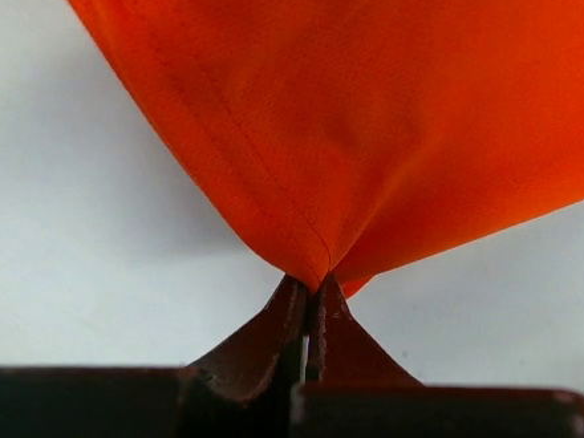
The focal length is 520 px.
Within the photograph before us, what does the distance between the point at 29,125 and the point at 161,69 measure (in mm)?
38

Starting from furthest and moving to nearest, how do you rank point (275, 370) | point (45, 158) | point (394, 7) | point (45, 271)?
point (45, 271), point (45, 158), point (394, 7), point (275, 370)

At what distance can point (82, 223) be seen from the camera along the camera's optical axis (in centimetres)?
15.2

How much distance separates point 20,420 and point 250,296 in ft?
0.461

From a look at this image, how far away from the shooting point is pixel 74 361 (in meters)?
0.185

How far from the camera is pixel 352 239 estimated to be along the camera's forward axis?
145mm

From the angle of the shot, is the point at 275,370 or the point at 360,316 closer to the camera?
the point at 275,370

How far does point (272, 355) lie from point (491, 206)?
3.57 inches

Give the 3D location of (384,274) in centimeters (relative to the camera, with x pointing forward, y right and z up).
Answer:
(17.2, 3.1, -1.8)

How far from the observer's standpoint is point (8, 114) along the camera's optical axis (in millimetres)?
132

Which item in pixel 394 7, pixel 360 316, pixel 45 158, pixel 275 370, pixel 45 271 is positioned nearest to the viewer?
pixel 275 370

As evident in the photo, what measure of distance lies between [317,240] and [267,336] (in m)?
0.051

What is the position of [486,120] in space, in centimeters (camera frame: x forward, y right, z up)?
(13.3, 5.1, 2.6)

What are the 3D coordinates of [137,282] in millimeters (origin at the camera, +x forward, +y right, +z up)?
(166, -48, -20)

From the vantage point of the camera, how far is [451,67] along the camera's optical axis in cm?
12.3

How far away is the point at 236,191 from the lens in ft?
0.450

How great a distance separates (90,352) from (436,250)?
0.121m

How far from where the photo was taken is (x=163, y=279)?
16.6cm

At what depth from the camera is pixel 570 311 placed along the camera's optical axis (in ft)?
0.629

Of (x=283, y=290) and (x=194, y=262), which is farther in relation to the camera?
(x=194, y=262)

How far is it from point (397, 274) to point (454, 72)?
0.240 feet

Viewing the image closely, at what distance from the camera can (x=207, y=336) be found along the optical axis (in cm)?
18.3

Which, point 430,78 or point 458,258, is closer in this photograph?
point 430,78
